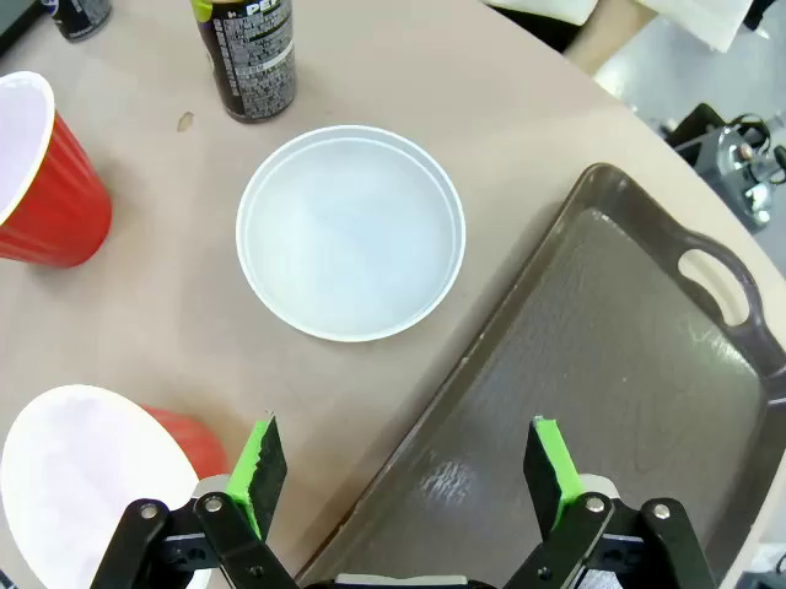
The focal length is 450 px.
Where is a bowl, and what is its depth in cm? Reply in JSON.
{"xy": [351, 234], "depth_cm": 25.9}
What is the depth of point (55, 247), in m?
0.193
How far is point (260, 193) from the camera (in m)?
0.216
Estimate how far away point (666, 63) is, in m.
1.372
